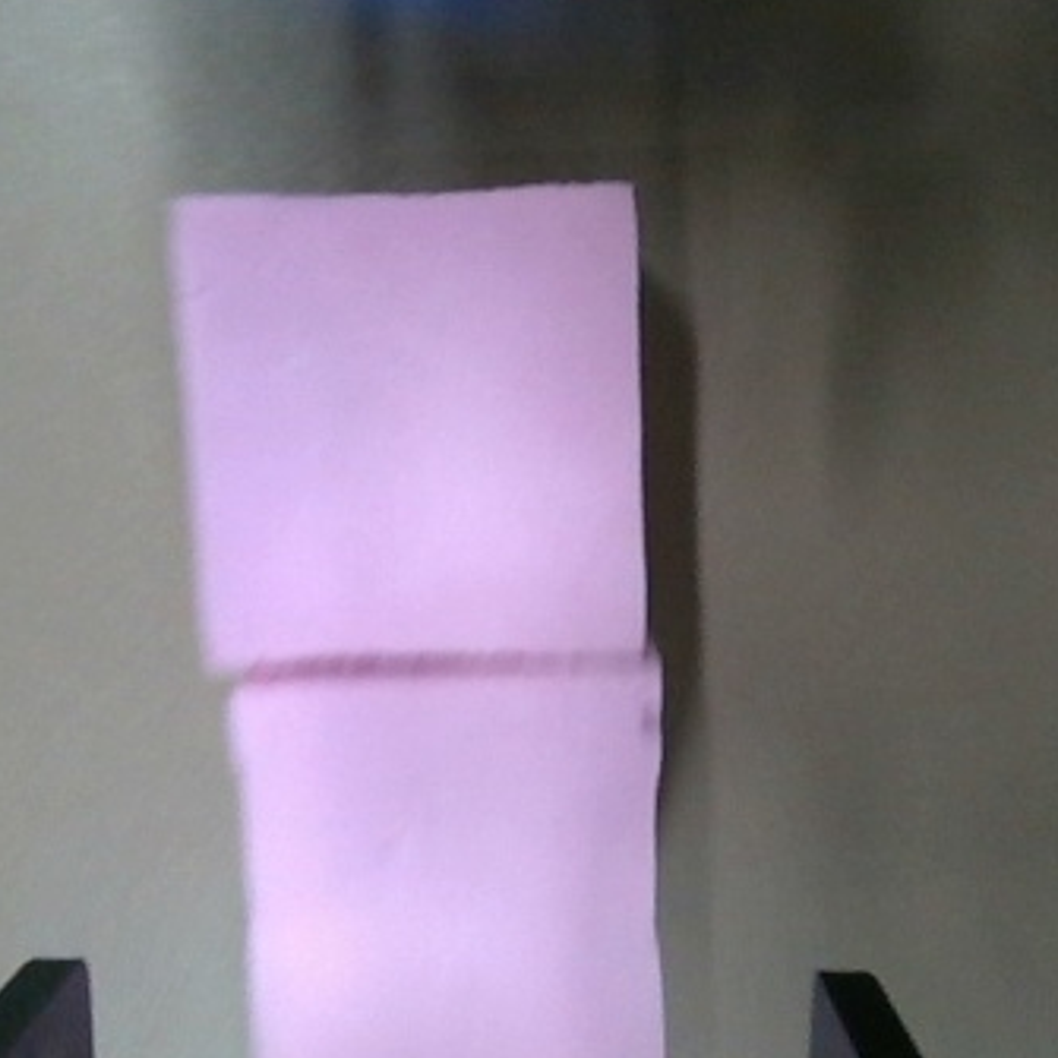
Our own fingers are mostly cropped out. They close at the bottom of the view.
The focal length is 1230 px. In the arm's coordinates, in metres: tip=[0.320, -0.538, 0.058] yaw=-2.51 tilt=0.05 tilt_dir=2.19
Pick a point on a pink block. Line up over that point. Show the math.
Pink block: at (446, 825)
Going straight down, the gripper lands at: (457, 1002)
Offset right in the picture ≈ -0.001 m
Offset up in the picture ≈ 0.026 m
Picture right, in the arm's axes = (cos(yaw), sin(yaw)) = (cos(-2.51), sin(-2.51)) = (-0.807, -0.590)
Picture up, in the arm's axes = (-sin(yaw), cos(yaw)) = (0.590, -0.807)
Move = offset right × picture right + offset up × picture up = -0.001 × (-0.807, -0.590) + 0.026 × (0.590, -0.807) = (0.016, -0.020) m
Target = tip + move = (0.320, -0.538) + (0.016, -0.020) = (0.336, -0.558) m
Distance to move = √(0.016² + (-0.020)²) = 0.026 m
Lined up before the move (within 0.02 m)? 0.026 ≥ 0.02, so no
